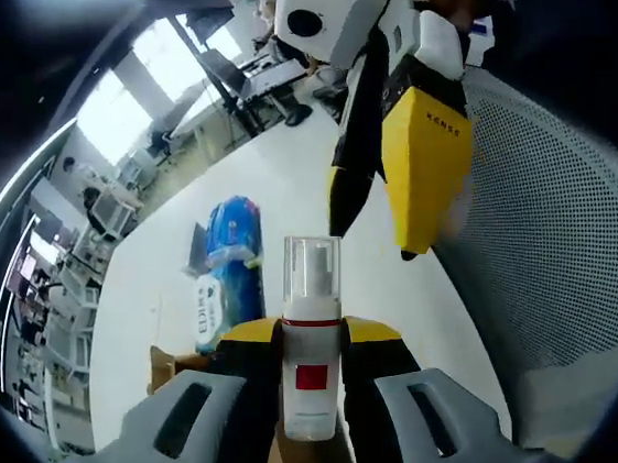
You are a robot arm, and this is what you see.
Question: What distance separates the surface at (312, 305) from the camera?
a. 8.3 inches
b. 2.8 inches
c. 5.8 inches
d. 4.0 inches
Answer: d

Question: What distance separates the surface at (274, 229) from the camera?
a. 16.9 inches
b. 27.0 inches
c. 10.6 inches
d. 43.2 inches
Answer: a

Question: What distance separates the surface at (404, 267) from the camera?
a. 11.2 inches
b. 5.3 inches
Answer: a

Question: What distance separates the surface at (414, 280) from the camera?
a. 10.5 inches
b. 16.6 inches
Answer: a

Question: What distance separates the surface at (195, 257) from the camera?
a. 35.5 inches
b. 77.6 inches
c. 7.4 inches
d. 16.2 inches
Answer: d

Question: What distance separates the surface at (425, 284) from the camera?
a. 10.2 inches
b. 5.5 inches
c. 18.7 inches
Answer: a

